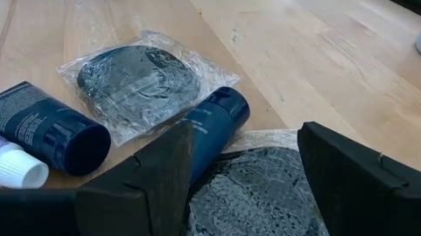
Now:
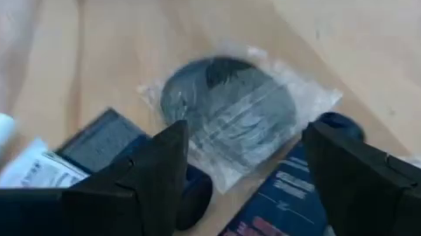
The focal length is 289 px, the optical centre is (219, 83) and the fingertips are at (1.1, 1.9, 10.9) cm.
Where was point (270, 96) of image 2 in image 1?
[177, 75]
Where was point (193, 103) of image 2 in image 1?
[107, 77]
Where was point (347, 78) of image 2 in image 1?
[251, 72]
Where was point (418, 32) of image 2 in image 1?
[316, 44]
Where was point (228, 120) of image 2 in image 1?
[135, 90]
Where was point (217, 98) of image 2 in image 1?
[129, 73]
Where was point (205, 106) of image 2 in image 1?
[117, 79]
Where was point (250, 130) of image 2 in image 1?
[154, 99]
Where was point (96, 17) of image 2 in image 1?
[28, 6]
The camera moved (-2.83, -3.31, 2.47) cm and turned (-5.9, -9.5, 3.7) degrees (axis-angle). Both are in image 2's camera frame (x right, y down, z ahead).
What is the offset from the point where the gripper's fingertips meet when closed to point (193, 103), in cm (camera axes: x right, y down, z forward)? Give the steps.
Same point in image 1: (107, 77)
Lens distortion: small
Corrected for the turn = (107, 77) rotated by (5.9, 9.5, -3.7) degrees = (158, 53)
Disparity in y = 53 - 103 = -50 px
Pixels from centre = 53 - 83 = -30 px
Depth = (focal length * move down - pixels from centre * move ahead) / disparity = (289 * (-3.31) - (-30) * 2.47) / (-50) = (-956.59 - (-74.1)) / (-50) = -882.49 / (-50) = 17.6 cm
Right of the camera = (x - centre x) * depth / focal length = (193 - 219) * 17.6 / 289 = -1.6 cm
Down from the camera = (y - centre y) * depth / focal length = (103 - 83) * 17.6 / 289 = 1.2 cm
From the fingertips = (right, down, depth) - fingertips = (-1.6, 1.2, 17.6) - (1.1, 1.9, 10.9) = (-2.7, -0.7, 6.7) cm
Between the fingers? no
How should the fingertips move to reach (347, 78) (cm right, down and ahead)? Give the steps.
Same point in image 1: (251, 72)
Lens distortion: small
Corrected for the turn = (251, 72) rotated by (5.9, 9.5, -3.7) degrees = (300, 37)
Disparity in x = 300 - 347 = -47 px
Pixels from centre = 300 - 219 = 81 px
Depth = (focal length * move right - pixels from centre * move ahead) / disparity = (289 * (-2.83) - 81 * 2.47) / (-47) = (-817.87 - 200.07) / (-47) = -1017.94 / (-47) = 21.7 cm
Right of the camera = (x - centre x) * depth / focal length = (347 - 219) * 21.7 / 289 = 9.6 cm
Down from the camera = (y - centre y) * depth / focal length = (78 - 83) * 21.7 / 289 = -0.4 cm
From the fingertips = (right, down, depth) - fingertips = (9.6, -0.4, 21.7) - (1.1, 1.9, 10.9) = (8.5, -2.3, 10.8) cm
Between the fingers? no
